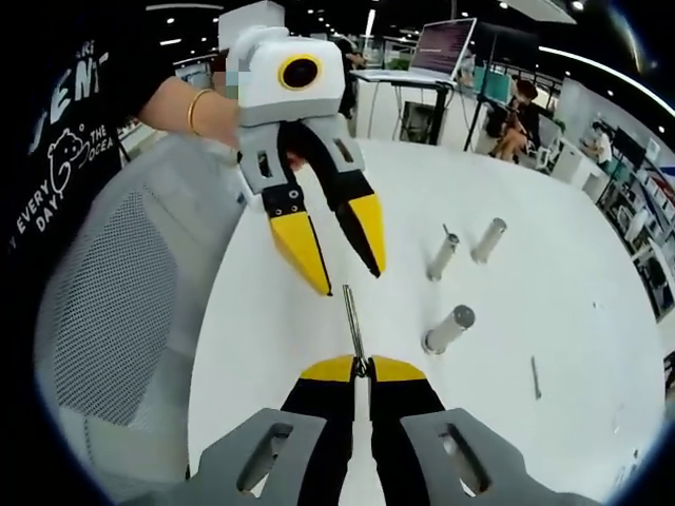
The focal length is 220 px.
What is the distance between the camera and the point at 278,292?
22.1 cm

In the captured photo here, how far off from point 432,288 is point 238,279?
0.21m

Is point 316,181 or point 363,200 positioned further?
point 316,181

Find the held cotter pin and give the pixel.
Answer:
(353, 323)

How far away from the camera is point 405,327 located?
0.662 ft

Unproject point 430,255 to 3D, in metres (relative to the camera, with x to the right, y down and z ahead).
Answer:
(0.097, -0.002, 0.260)

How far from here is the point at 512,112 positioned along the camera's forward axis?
1.41 meters

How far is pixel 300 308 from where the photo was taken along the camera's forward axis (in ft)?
0.69

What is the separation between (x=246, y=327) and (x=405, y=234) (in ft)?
0.71

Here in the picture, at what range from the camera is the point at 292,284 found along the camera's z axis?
0.750 ft

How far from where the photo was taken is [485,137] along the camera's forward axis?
2.44 m

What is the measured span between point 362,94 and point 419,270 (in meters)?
1.84

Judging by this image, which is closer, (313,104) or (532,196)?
(313,104)

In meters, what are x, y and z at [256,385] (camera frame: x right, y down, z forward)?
(-0.082, 0.111, 0.160)

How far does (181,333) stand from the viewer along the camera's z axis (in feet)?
0.70

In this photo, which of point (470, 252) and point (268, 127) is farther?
point (470, 252)

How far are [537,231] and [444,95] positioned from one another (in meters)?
0.60

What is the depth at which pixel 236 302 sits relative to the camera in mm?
211
